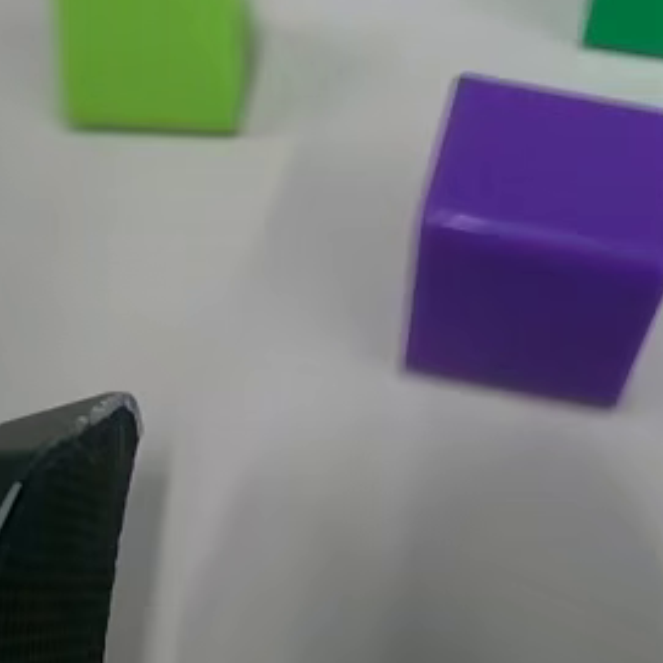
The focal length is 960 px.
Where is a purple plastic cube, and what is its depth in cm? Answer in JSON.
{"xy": [549, 233], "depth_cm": 10.8}
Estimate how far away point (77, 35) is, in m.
0.152
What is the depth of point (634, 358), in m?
0.118
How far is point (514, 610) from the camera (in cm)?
10.8
